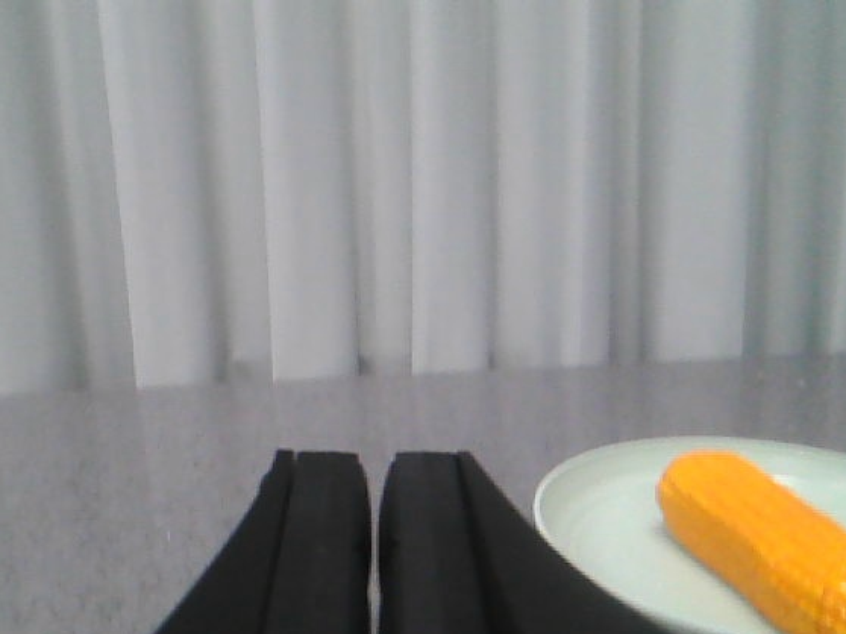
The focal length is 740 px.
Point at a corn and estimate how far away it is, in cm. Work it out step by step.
Pixel: (767, 542)
Edges: (738, 591), (803, 502)
Size in pixels = √((803 − 738)² + (591 − 502)²) = 110 px
True size ≈ 4.8 cm
Distance = focal length × true size / size in pixels = 740 × 4.8 / 110 = 32.3 cm
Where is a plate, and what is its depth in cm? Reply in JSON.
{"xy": [596, 508], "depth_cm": 40.1}
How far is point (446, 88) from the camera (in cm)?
69.1
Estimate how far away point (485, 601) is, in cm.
8.2
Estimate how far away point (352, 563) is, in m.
0.09
